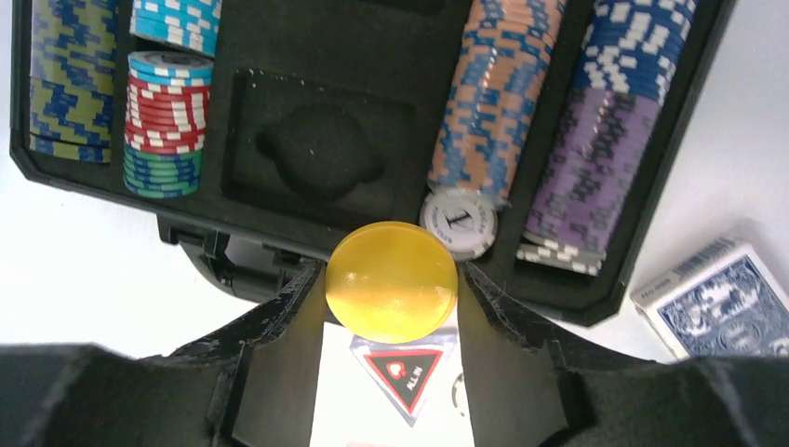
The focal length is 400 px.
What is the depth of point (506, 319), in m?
0.09
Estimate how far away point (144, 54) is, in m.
0.20
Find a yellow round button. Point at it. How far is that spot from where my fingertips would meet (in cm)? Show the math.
Where the fingertips would meet: at (393, 269), depth ≈ 14.9 cm
Yellow round button: at (390, 269), depth ≈ 14.0 cm
Ahead = object depth - fingertip depth = 14.0 - 14.9 = -0.9 cm
Right of the fingertips ≈ -0.1 cm
Down from the fingertips ≈ -0.1 cm
Straight-line distance = sqrt(ahead^2 + right^2 + down^2) = sqrt((-0.9)^2 + (-0.1)^2 + (-0.1)^2) = 0.9 cm
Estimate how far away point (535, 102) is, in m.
0.18
